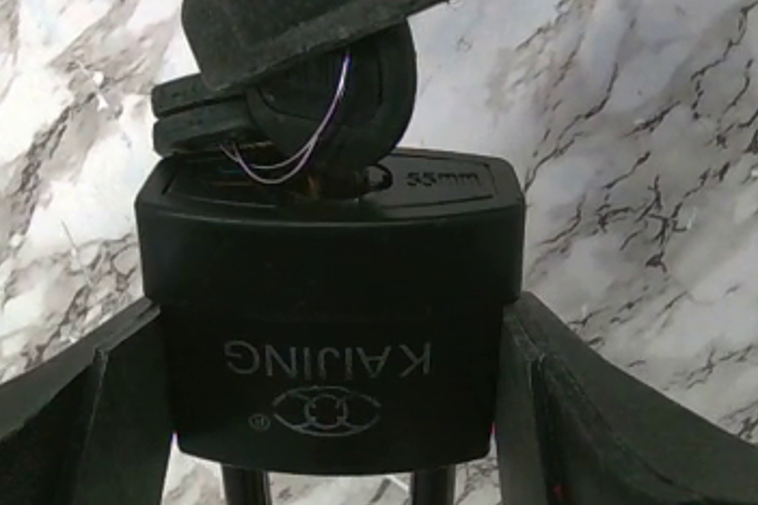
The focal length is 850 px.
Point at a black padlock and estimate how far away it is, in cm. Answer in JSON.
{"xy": [333, 326], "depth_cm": 12.2}
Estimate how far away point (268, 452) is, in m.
0.130
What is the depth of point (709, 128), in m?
0.239
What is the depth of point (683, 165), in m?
0.240
